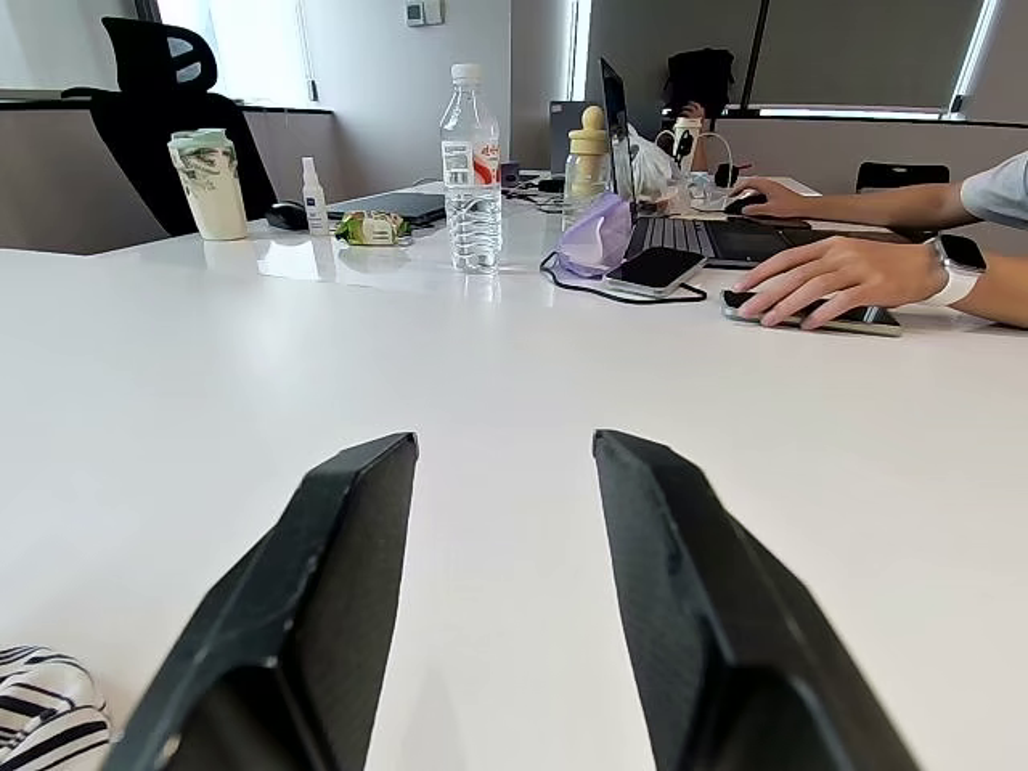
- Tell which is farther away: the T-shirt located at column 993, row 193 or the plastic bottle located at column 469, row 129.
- The T-shirt is more distant.
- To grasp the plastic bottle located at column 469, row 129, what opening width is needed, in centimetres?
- Something like 6.7 centimetres.
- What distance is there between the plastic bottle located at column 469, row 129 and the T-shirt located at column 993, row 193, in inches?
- About 32.9 inches apart.
